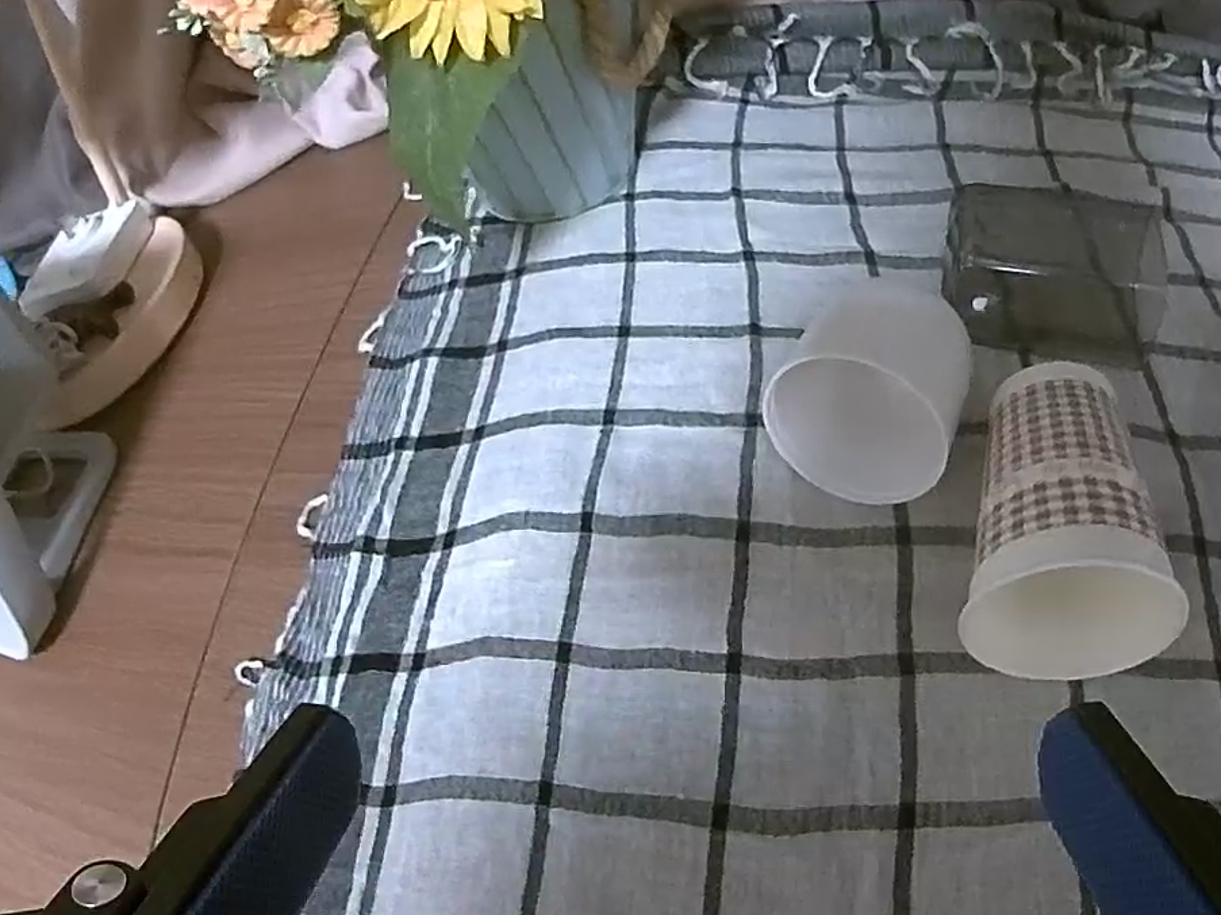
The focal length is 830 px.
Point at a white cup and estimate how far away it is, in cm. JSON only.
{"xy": [862, 407], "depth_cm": 28.1}
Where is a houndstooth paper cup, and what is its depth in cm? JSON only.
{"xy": [1072, 579], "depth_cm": 21.9}
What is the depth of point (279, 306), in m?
0.452
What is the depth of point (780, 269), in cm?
39.8
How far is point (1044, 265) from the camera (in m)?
0.312
